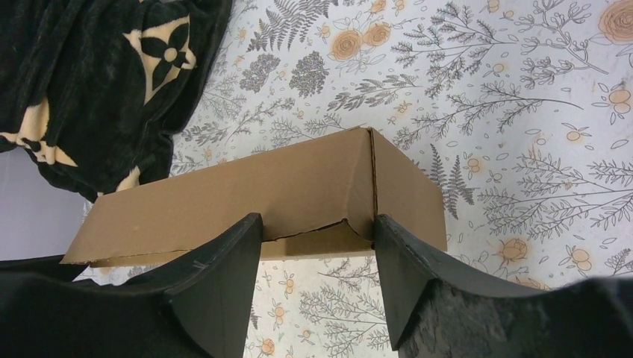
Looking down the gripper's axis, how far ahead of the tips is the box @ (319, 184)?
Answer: 14 millimetres
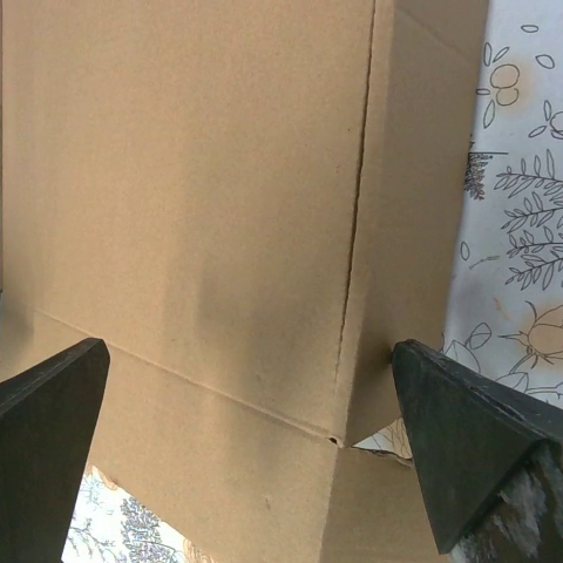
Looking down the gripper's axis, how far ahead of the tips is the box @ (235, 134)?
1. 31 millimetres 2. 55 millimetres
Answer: 2. 55 millimetres
